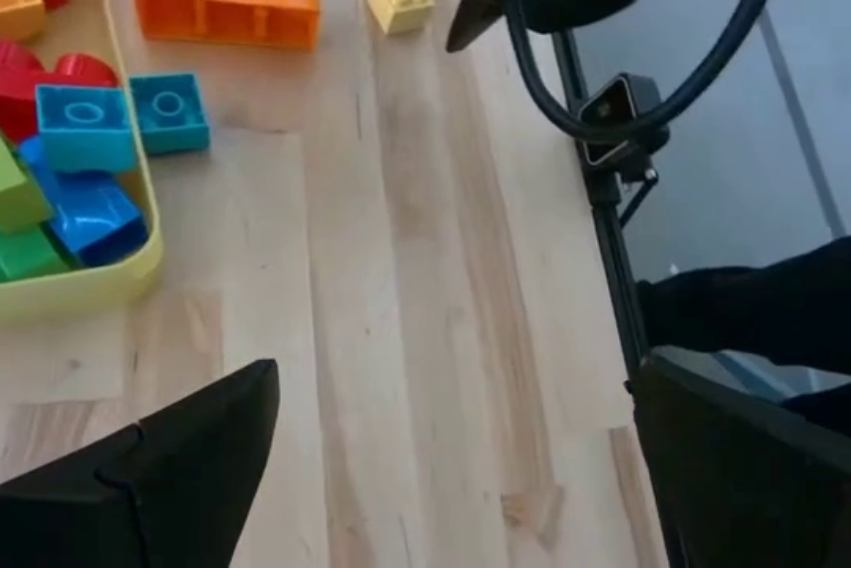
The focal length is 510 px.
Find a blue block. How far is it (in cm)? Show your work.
Pixel: (169, 109)
Opposite edges: (161, 73), (179, 151)
Size in pixels = sqrt((179 - 161)^2 + (151 - 73)^2) = 80 px
Real size ≈ 3.9 cm
Distance from the camera = focal length * real size / size in pixels = 510 * 3.9 / 80 = 24.9 cm
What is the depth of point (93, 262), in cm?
22.4
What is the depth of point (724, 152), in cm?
161.9
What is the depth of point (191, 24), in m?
0.279
